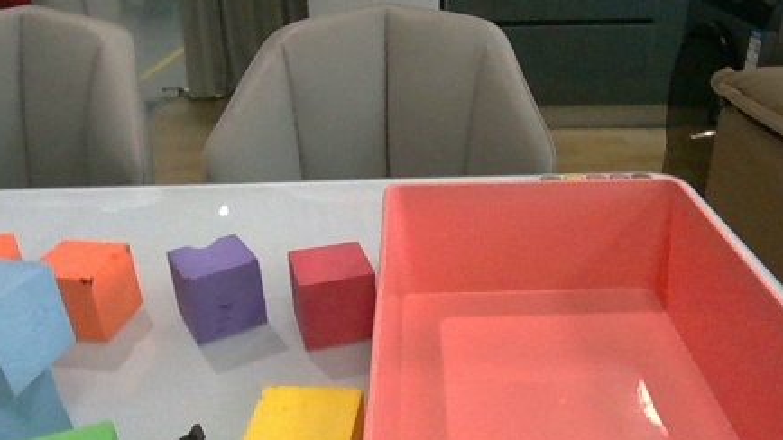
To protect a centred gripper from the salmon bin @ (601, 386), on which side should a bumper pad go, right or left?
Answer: Right
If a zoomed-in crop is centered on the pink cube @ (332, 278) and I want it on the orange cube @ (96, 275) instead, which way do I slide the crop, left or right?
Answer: Left
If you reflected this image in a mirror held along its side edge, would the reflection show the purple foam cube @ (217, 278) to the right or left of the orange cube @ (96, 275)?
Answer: Left
